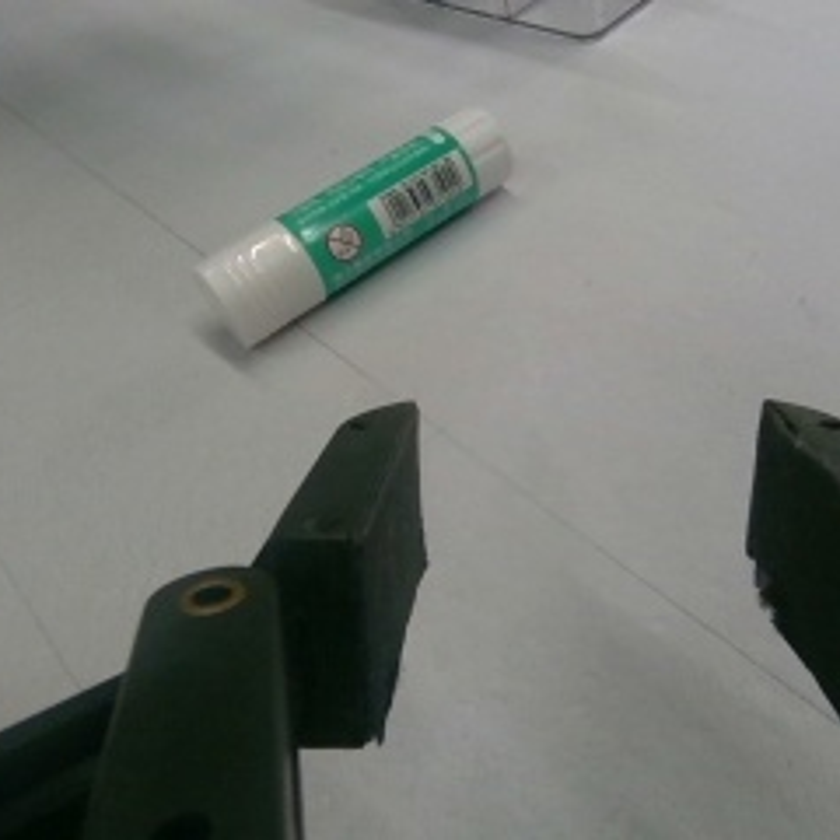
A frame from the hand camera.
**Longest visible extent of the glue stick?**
3.7 inches

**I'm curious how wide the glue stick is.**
1.0 inches

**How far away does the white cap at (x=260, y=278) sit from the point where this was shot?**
7.7 inches

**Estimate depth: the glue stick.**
7.9 inches

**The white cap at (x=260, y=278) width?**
1.0 inches

